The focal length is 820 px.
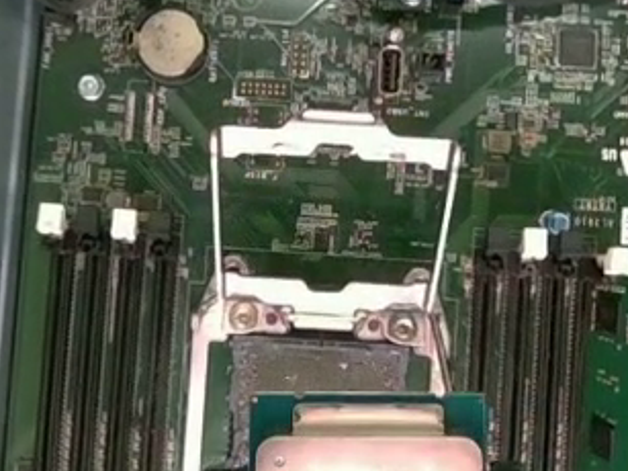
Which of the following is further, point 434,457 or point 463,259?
point 463,259

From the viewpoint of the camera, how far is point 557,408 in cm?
24.0

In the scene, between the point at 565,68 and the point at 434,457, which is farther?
the point at 565,68

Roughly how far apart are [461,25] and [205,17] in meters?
0.078

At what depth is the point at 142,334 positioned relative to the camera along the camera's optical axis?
241 mm

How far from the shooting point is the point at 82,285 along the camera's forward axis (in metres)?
0.240

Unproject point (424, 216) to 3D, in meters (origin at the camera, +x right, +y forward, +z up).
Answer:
(0.033, 0.243, 0.006)

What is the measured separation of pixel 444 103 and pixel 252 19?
0.208ft

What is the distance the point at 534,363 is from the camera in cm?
24.1

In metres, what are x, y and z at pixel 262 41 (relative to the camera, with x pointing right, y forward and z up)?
(-0.015, 0.242, 0.059)

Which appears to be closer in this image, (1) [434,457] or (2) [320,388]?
(1) [434,457]

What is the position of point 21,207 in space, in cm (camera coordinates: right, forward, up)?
(-8.6, 24.0, 0.8)

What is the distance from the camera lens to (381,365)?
240mm

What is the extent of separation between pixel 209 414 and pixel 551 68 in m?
0.145

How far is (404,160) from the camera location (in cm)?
24.8

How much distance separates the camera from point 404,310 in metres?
0.238

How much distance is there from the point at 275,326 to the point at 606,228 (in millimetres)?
103

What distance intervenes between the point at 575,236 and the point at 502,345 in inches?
1.55

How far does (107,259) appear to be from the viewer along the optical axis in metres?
0.238

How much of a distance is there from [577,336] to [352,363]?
66 millimetres

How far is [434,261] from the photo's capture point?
24.2 cm
